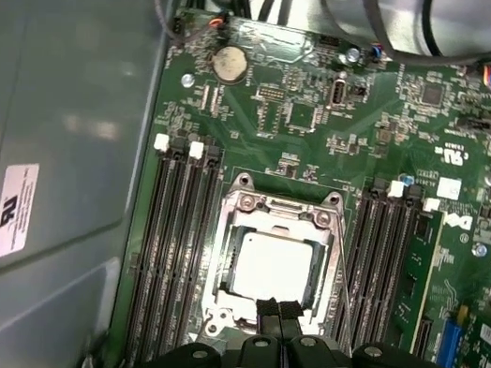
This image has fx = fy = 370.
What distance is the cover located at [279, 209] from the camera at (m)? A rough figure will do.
About 0.22 meters from the camera.
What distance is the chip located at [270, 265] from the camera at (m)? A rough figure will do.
About 0.22 meters from the camera.
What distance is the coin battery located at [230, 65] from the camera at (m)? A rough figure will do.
About 0.22 meters from the camera.
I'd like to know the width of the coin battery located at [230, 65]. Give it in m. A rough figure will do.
About 0.02 meters.
